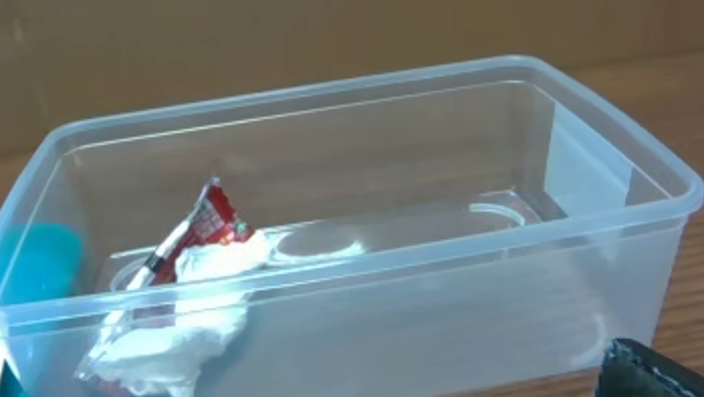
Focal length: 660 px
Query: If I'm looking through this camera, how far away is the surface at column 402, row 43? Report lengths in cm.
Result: About 61 cm.
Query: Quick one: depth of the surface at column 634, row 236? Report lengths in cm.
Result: About 28 cm.
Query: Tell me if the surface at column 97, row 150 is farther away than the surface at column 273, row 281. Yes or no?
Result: Yes.
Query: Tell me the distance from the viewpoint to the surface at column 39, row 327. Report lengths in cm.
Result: About 25 cm.
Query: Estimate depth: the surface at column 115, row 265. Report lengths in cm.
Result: About 43 cm.
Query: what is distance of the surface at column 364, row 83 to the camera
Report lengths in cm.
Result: About 42 cm.
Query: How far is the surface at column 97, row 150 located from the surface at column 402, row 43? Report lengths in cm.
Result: About 32 cm.
